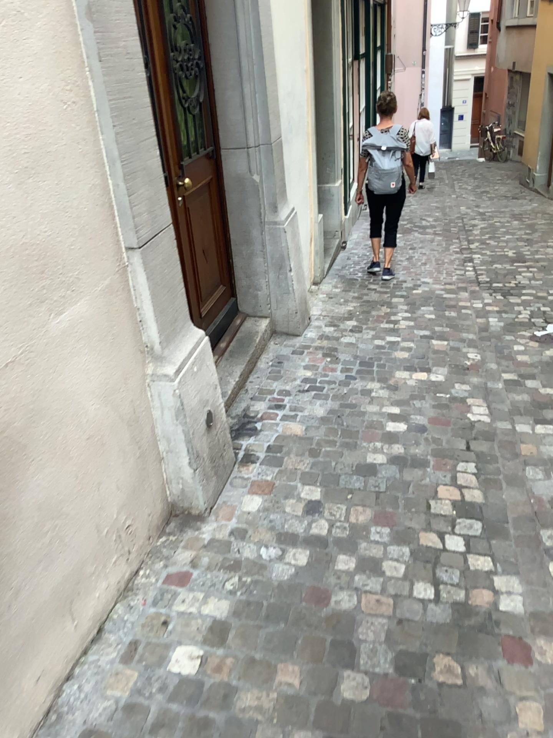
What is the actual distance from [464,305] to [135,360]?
338 cm

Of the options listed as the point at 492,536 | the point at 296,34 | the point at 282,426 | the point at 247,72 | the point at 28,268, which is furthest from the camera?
the point at 296,34

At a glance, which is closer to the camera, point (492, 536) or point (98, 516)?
point (98, 516)

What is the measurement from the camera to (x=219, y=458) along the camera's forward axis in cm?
254

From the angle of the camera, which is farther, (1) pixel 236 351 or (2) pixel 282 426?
(1) pixel 236 351

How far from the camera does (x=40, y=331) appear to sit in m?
1.54

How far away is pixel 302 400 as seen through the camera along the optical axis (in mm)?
3340

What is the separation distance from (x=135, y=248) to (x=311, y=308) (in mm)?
2819

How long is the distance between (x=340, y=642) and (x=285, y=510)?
686 millimetres

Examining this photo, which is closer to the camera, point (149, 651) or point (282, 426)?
point (149, 651)

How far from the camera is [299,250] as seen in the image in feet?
14.8

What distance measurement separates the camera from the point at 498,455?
2799mm

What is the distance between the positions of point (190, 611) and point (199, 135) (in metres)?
2.59

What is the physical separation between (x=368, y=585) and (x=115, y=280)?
1322mm

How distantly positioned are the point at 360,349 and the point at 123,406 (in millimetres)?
2227

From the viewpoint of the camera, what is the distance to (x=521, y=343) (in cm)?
411

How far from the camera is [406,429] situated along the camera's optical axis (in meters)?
3.03

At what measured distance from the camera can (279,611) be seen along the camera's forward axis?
1.96 metres

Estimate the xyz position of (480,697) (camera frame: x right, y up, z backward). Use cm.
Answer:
(56, -92, -167)

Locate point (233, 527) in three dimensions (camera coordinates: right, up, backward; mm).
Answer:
(-163, -647, -2369)

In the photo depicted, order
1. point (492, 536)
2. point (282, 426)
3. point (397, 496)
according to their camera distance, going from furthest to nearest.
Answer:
point (282, 426)
point (397, 496)
point (492, 536)

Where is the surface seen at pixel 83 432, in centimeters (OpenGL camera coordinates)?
(-56, -21, -178)

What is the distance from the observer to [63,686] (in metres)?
1.72
